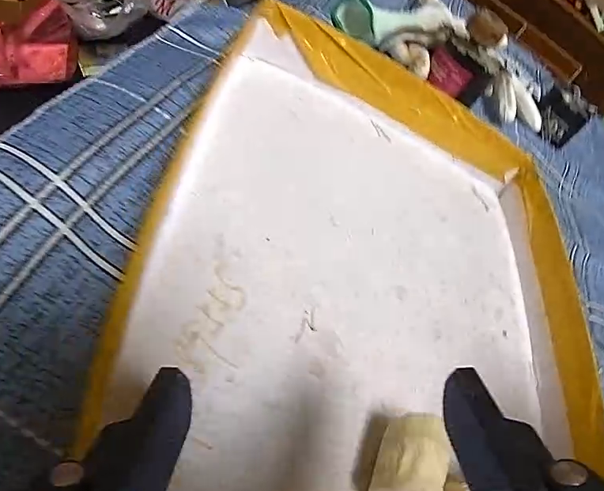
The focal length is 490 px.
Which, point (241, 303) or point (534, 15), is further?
point (534, 15)

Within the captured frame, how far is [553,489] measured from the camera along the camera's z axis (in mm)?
71

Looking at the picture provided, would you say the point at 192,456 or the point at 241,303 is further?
the point at 241,303

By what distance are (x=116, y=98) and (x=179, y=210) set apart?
0.07 metres

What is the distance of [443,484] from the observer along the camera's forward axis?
0.515 ft

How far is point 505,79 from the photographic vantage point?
0.42m

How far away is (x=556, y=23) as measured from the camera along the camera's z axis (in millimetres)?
1040

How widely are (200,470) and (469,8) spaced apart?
2.464ft

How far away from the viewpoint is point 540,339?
0.27m

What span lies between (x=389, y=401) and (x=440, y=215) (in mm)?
140

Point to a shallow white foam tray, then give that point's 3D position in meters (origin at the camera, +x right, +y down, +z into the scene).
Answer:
(335,223), at (0.017, -0.011, 0.247)

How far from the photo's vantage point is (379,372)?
20.7cm

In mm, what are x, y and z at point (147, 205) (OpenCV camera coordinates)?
(-65, -16, 196)

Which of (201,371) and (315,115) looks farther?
(315,115)

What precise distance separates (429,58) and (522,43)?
923 millimetres

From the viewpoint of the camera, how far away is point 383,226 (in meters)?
0.26

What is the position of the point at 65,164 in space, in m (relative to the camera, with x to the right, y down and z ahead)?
(-0.097, -0.033, 0.181)

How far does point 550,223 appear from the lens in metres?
0.30
